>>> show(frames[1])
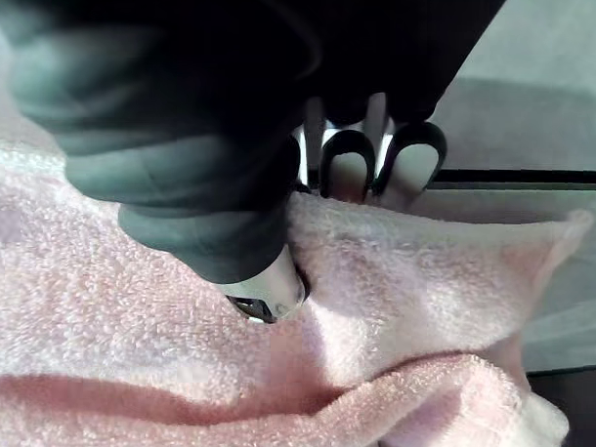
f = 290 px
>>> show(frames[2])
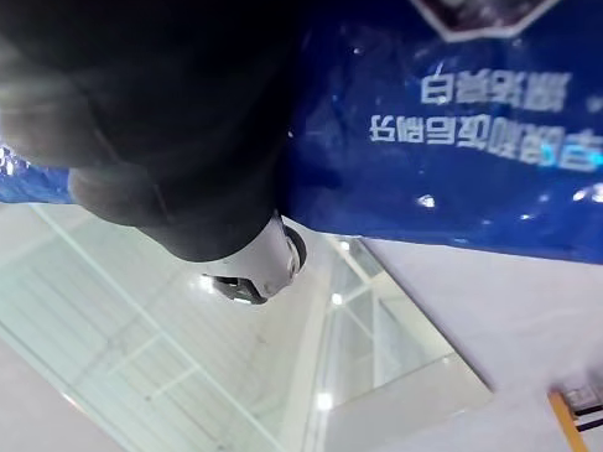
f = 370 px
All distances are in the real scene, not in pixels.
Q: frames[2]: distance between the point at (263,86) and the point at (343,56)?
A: about 15 millimeters
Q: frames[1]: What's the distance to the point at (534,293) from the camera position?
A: about 126 millimeters
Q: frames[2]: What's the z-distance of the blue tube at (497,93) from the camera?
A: about 56 millimeters
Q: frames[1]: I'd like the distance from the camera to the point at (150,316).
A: about 98 millimeters
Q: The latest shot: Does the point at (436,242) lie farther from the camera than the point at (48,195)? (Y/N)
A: N
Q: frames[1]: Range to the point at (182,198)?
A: about 56 millimeters
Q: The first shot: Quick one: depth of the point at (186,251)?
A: about 65 millimeters
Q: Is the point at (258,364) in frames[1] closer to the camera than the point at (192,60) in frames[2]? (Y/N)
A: N
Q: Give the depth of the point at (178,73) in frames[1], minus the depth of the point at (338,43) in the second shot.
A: -20 millimeters
